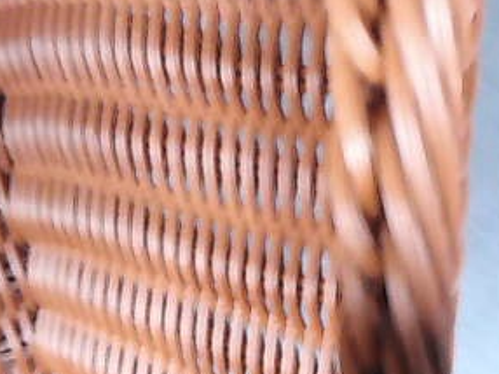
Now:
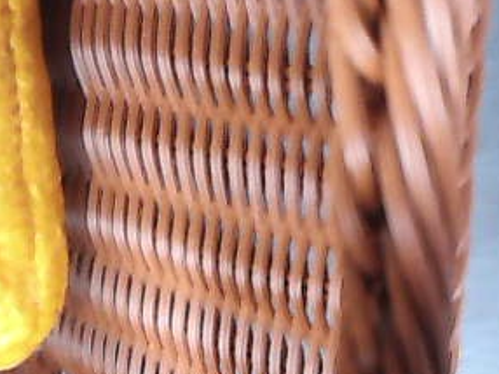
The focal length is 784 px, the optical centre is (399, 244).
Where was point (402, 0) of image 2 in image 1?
moved
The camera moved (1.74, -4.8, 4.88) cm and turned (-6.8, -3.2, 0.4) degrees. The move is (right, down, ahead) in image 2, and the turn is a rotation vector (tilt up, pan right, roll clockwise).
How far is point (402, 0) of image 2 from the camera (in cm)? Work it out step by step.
Same point in image 1: it moved, so can't triangulate
Depth ≈ 8.6 cm
